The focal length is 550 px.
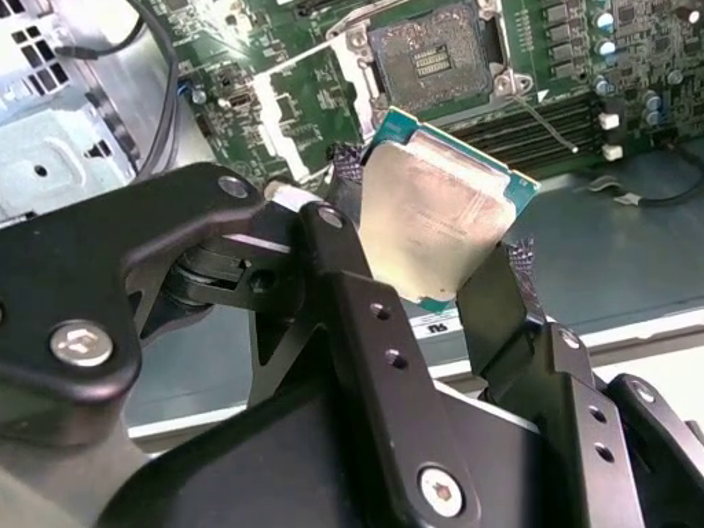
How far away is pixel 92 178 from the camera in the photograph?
26.5cm

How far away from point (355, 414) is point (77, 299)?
0.122 ft

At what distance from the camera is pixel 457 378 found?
0.758 feet

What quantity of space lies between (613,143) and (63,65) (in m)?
0.323

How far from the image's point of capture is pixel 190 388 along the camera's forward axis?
294mm

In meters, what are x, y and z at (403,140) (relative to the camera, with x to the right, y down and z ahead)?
(0.013, -0.031, 0.136)

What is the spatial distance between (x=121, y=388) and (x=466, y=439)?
0.159 ft

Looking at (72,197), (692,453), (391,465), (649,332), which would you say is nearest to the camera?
(391,465)

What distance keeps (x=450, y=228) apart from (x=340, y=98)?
19.5 cm

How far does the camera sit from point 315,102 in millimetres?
319

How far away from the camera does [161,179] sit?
9.7 centimetres

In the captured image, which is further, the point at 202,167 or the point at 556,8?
the point at 556,8

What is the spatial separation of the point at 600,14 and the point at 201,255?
0.871 ft

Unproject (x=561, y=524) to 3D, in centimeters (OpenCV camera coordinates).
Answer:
(2.8, 3.5, 7.1)

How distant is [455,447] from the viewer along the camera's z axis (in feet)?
0.225

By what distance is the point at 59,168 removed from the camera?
26.3cm

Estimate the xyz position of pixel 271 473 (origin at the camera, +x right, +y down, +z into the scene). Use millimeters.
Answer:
(-9, 24, 62)

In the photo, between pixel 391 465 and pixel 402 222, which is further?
pixel 402 222

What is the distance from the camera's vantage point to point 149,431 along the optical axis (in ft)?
0.872

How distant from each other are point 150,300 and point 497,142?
0.271m

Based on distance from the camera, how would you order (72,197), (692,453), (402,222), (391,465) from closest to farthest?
(391,465), (692,453), (402,222), (72,197)

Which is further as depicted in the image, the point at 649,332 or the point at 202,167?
the point at 649,332

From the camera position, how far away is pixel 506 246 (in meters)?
0.145
